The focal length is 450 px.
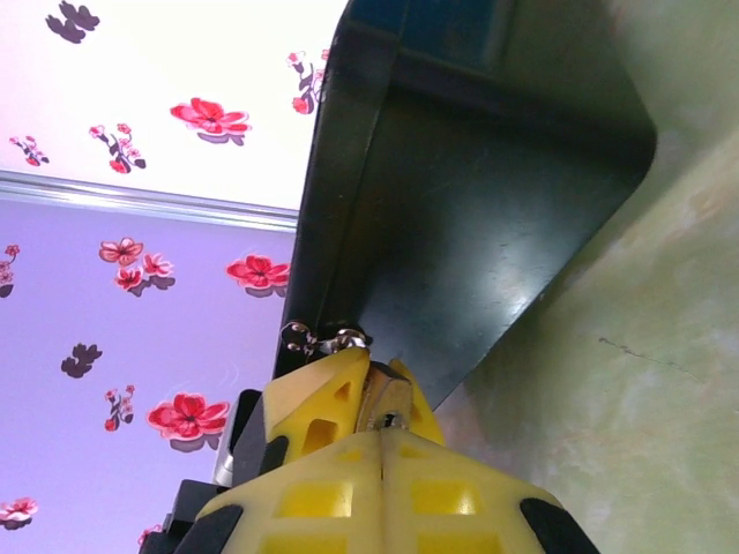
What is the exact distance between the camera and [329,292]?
169 mm

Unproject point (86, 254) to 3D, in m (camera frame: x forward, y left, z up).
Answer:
(0.771, 0.496, 0.040)

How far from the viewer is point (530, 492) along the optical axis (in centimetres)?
6.6

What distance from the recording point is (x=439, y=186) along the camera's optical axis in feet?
0.414

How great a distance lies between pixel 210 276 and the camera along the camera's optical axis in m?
0.807

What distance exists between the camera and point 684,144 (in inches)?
5.62

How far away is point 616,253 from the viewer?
167 mm

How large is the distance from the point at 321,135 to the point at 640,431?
13.9cm

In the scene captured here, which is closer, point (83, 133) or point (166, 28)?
point (166, 28)

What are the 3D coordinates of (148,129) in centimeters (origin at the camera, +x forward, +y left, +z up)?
(70.3, 35.4, 23.3)

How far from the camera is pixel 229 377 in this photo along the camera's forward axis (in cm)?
72.7

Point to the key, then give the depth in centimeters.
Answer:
(387,402), 13.2 centimeters

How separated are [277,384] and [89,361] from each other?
0.686 meters

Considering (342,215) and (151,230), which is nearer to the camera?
(342,215)

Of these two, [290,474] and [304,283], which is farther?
[304,283]

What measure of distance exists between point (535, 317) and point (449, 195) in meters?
0.111

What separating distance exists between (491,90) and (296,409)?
0.328 feet

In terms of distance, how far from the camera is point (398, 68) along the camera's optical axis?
0.340ft
